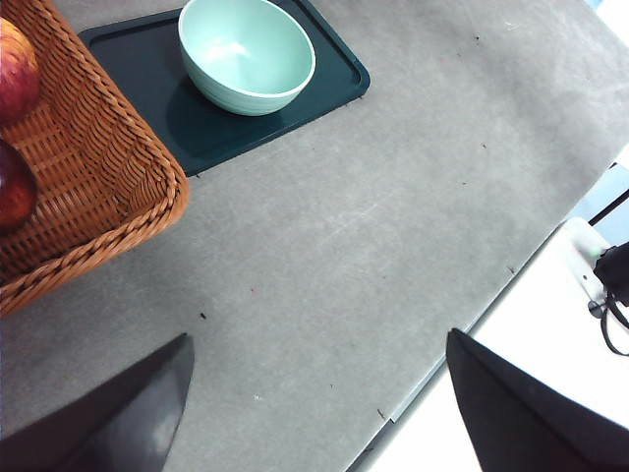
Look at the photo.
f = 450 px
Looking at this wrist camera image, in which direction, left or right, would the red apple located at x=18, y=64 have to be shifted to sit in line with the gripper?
right
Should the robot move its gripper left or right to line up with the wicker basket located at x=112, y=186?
left
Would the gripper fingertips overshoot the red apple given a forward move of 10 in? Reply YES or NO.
YES
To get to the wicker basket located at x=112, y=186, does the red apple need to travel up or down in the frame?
down
